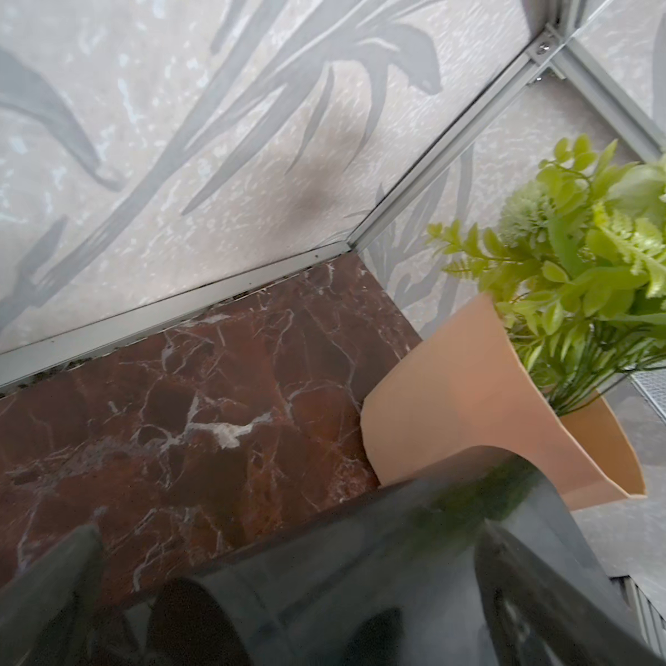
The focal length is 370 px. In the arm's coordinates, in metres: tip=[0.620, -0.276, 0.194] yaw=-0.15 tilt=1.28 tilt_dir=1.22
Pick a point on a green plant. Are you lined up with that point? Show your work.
Green plant: at (597, 265)
Going straight down, the gripper lands at: (106, 628)
Error right in the picture ≈ 0.179 m
Error up in the picture ≈ 0.153 m
Picture right, in the arm's axes = (cos(yaw), sin(yaw)) = (cos(-0.15), sin(-0.15)) = (0.989, -0.149)
Picture up, in the arm's axes = (-sin(yaw), cos(yaw)) = (0.149, 0.989)
Move = error right × picture right + error up × picture up = 0.179 × (0.989, -0.149) + 0.153 × (0.149, 0.989) = (0.200, 0.125) m
Goal = tip + move = (0.620, -0.276) + (0.200, 0.125) = (0.820, -0.151) m
Length of the move = √(0.200² + 0.125²) = 0.236 m
Lined up (within 0.02 m)? 0.236 ≥ 0.02, so no
